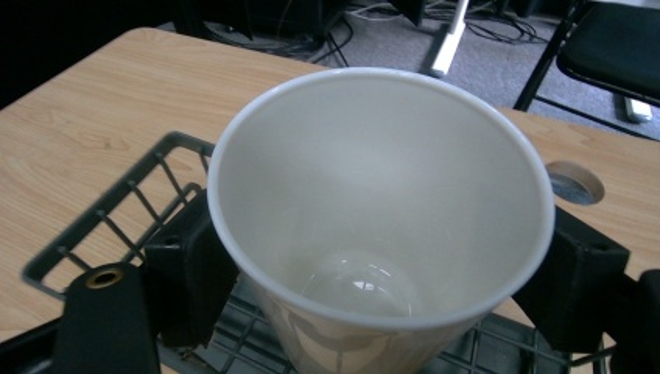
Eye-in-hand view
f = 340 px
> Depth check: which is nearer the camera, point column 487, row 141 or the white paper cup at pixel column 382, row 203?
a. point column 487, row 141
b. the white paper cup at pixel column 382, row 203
a
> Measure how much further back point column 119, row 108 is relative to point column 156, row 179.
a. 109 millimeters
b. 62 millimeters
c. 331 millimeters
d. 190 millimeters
b
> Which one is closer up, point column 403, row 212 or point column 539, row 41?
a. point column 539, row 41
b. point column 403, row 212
b
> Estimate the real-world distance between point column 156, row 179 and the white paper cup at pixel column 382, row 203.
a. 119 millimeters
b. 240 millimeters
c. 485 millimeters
b
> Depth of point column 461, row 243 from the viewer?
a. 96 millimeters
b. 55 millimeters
a
